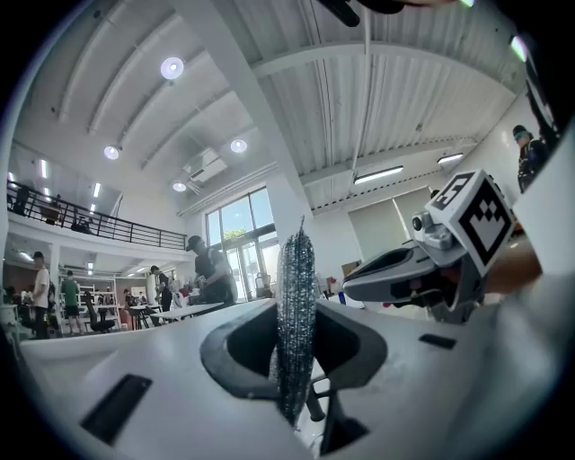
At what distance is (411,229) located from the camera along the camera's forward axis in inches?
124.32

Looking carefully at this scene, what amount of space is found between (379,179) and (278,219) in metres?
3.18

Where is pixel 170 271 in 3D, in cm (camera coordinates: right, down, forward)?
(-538.8, 196.7, 480.8)

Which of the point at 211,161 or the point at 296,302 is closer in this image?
the point at 296,302

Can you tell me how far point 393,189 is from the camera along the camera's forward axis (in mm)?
3542

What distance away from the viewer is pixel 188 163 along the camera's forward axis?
151.43 inches

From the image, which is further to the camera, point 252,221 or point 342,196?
point 252,221

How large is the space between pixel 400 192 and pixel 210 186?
6852 mm

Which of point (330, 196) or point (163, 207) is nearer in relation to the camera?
point (330, 196)

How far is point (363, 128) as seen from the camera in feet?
5.26

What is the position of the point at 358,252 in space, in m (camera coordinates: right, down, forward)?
(2.010, 0.693, 3.556)

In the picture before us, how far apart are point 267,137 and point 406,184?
455.8cm

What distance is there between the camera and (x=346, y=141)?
1.87 metres

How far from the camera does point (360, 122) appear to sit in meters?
1.48

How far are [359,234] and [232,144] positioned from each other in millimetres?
4712

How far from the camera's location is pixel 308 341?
0.212ft

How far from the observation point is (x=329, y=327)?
66 millimetres

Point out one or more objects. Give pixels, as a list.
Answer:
- railed gallery (81,217)
